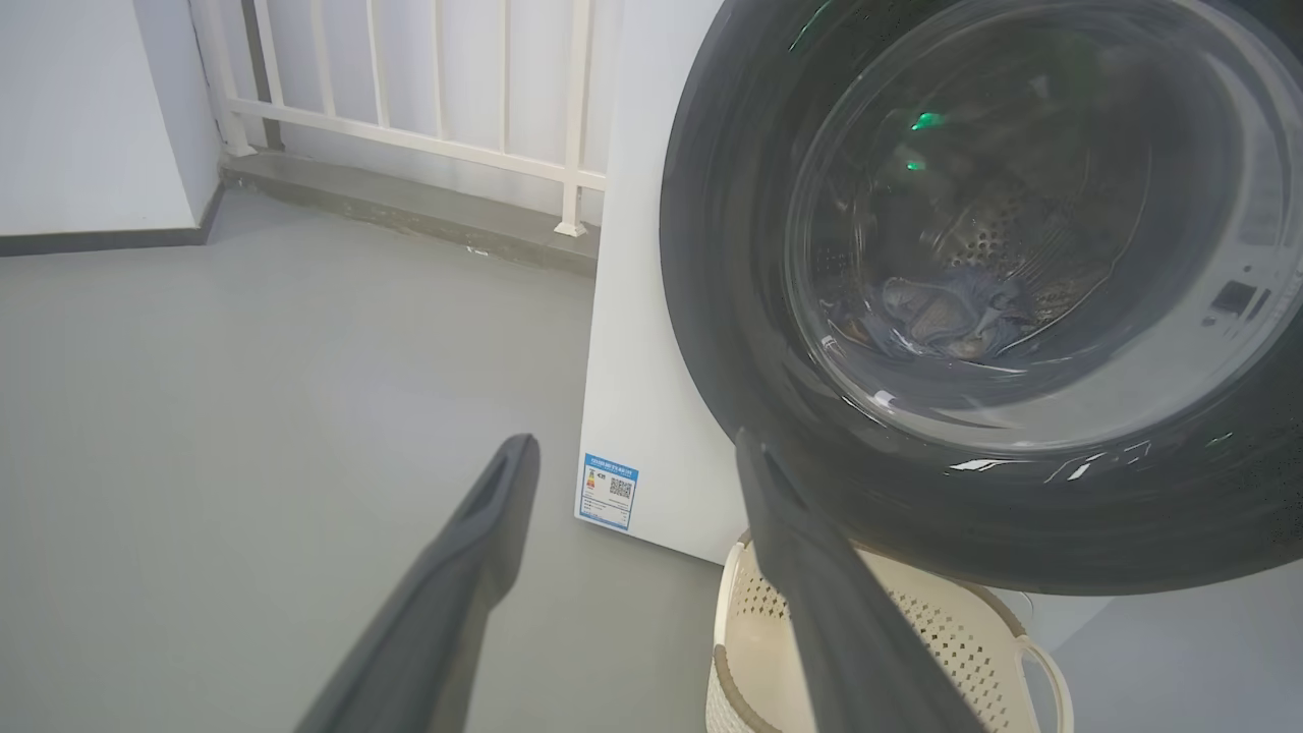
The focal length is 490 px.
Left/right direction to push the washing machine at (652, 335) to the clothes at (943, 315): right.
Going from the clothes at (943, 315) to the blue label at (609, 492) in camera left/right, up/down and forward/back terms: 353 millimetres left, 203 millimetres down and 102 millimetres forward.
Sliding the washing machine at (652, 335) over to the blue label would move it in the image in this vertical direction: down.
